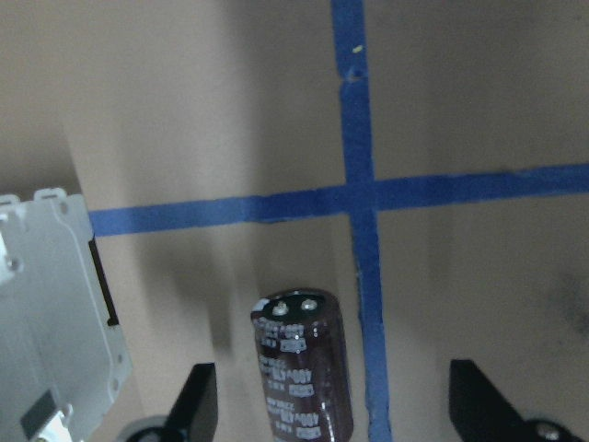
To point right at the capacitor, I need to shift 1.0 cm to the left and 1.3 cm up.
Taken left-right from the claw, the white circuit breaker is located 8.8 cm to the left.
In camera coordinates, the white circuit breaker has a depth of 13.0 cm.
